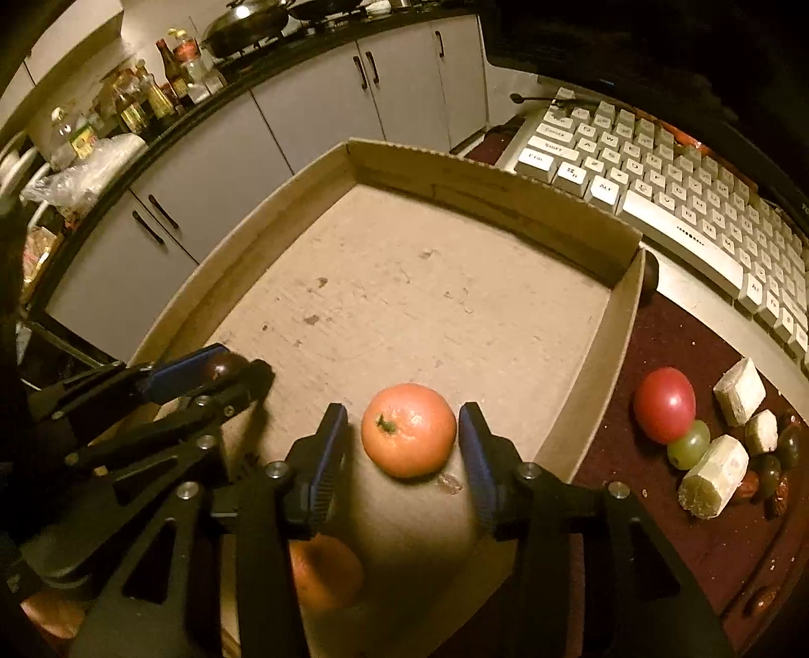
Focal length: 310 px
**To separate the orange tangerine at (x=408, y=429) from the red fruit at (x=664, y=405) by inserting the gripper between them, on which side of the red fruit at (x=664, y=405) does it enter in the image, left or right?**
left

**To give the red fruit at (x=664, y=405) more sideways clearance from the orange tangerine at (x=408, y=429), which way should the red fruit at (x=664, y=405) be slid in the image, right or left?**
right

